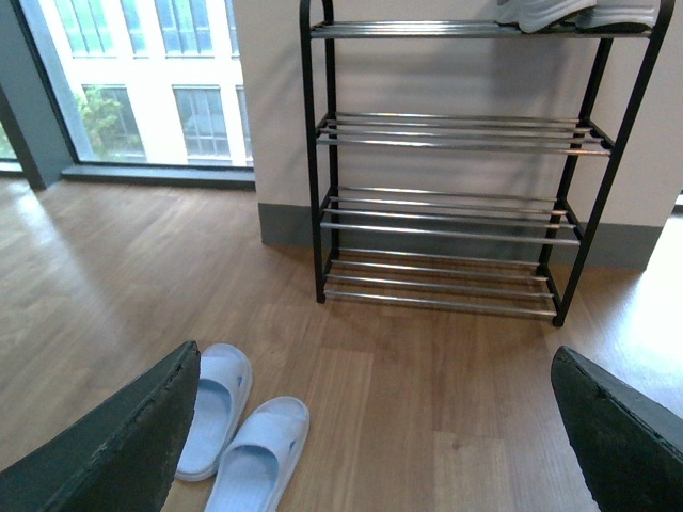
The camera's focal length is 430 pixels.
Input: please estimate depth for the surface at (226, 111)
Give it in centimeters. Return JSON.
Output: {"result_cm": 152.5}
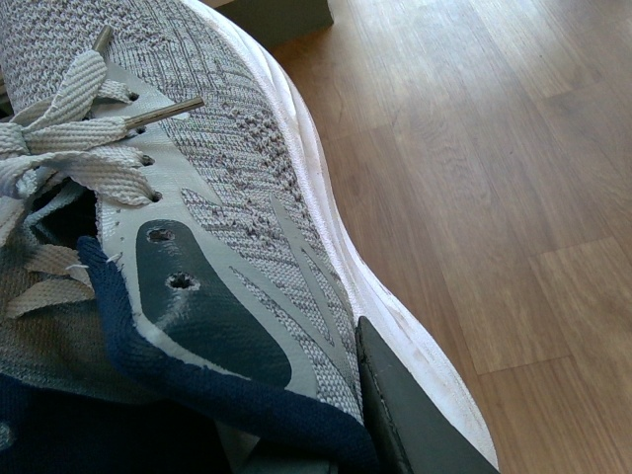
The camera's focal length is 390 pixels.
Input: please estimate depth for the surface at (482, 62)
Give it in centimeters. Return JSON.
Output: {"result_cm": 66.4}
